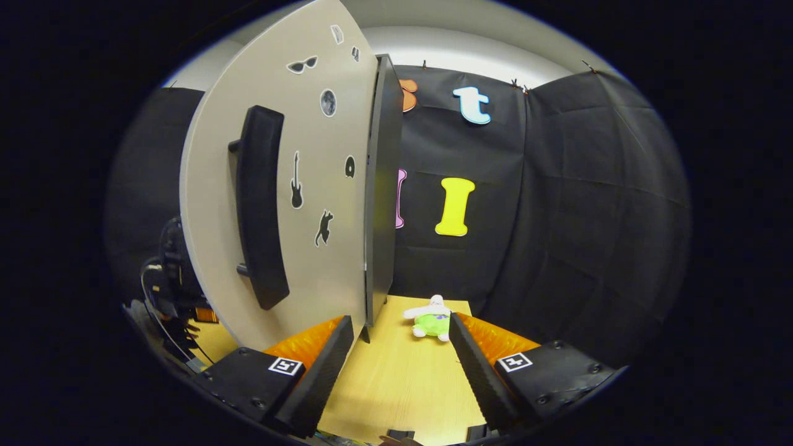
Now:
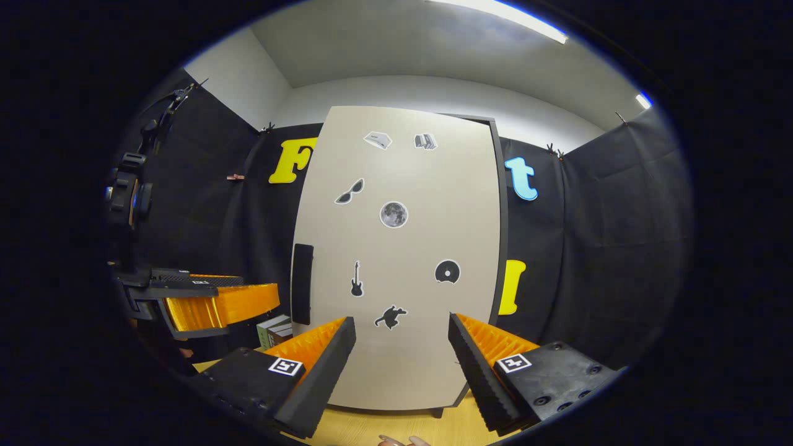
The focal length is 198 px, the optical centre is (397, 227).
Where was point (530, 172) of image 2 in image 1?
[484, 100]
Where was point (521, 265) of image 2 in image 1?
[470, 184]
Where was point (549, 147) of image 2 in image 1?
[513, 82]
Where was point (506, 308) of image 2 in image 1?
[452, 229]
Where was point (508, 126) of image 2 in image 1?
[468, 59]
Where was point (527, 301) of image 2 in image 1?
[478, 223]
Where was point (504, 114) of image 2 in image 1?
[465, 49]
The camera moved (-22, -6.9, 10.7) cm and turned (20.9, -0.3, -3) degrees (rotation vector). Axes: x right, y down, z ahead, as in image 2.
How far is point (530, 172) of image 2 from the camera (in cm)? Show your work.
Match in image 1: (484, 100)
Lens distortion: too large to triangulate
Estimated depth ≈ 83.7 cm
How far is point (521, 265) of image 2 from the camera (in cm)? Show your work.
Match in image 1: (470, 184)
Lens distortion: too large to triangulate
Estimated depth ≈ 76.1 cm
